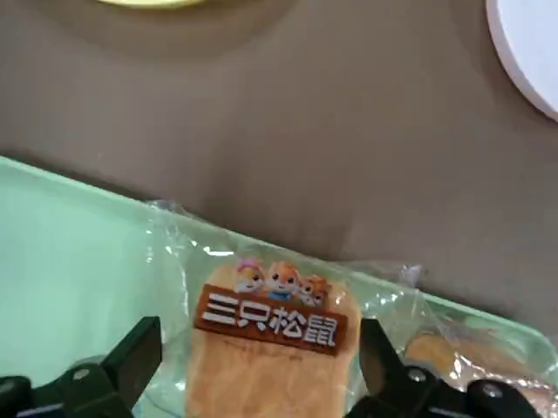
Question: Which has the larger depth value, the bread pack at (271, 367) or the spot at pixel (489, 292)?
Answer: The more distant is the spot at pixel (489, 292).

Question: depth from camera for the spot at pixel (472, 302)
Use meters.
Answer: It's about 0.203 m away.

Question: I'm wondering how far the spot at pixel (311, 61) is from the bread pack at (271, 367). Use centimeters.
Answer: Estimated: 15.9 cm.

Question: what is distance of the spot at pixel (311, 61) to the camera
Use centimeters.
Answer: The spot at pixel (311, 61) sits about 18.7 cm away.

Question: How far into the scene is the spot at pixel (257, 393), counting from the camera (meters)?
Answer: 0.148 m, roughly.

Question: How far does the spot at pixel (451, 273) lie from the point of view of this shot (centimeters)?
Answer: That's 20.1 cm.

